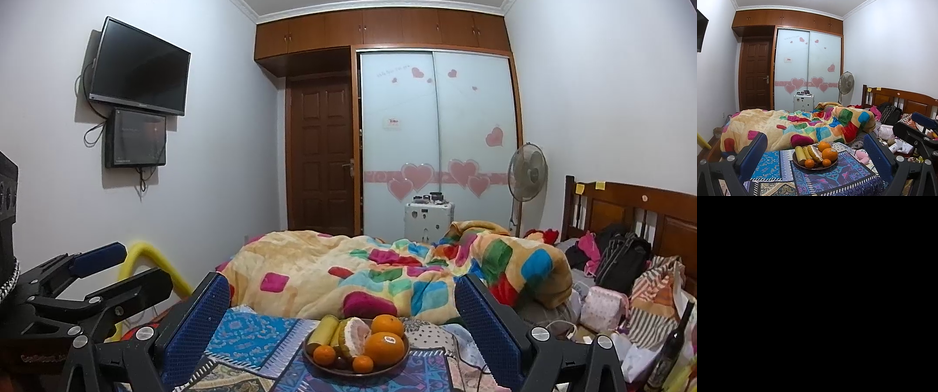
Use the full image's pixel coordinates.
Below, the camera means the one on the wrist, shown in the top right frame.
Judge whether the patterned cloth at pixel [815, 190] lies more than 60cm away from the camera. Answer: No
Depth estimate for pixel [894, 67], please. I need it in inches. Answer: 50.6in
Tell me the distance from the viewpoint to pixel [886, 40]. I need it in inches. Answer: 53.3in
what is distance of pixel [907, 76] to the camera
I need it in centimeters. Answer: 111.0cm
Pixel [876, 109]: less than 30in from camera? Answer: No
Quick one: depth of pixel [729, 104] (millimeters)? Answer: 2015mm
